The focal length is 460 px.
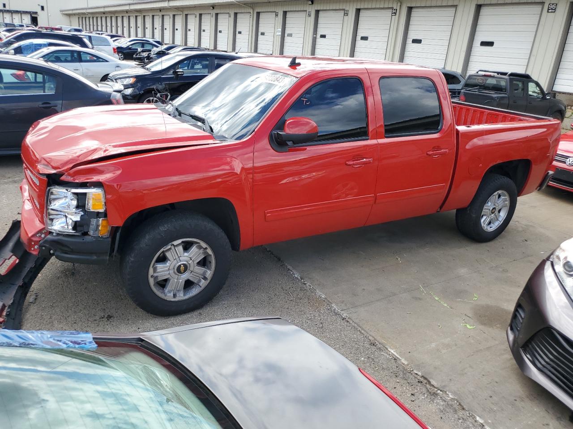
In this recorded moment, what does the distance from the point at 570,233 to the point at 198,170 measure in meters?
5.15

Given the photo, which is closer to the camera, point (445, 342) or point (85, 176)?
point (85, 176)

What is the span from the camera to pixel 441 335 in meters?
3.65

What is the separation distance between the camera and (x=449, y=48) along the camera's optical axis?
18.4 metres

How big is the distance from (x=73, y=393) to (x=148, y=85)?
1037cm

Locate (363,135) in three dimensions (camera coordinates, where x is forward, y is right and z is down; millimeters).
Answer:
(4078, 688, -704)

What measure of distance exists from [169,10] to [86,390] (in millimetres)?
46079

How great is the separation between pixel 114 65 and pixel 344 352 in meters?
14.0

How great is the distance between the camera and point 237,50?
3238 centimetres

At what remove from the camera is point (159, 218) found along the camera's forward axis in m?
3.37

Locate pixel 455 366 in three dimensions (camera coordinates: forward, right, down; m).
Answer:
(3.30, 1.22, 1.10)

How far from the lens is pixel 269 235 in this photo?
12.7 feet

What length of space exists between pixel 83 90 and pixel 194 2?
31.1 metres

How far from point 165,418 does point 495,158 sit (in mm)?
4642

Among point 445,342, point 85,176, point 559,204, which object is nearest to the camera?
point 85,176

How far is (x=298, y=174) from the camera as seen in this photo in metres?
3.74

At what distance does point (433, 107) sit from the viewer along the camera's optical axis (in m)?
4.52

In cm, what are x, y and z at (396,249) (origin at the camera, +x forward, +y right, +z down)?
(512, 124, 39)

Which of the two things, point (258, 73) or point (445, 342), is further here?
point (258, 73)

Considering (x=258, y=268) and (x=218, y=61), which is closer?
(x=258, y=268)

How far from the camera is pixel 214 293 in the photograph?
3697 mm

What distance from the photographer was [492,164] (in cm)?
499

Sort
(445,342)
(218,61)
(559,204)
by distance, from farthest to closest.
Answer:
(218,61) > (559,204) > (445,342)
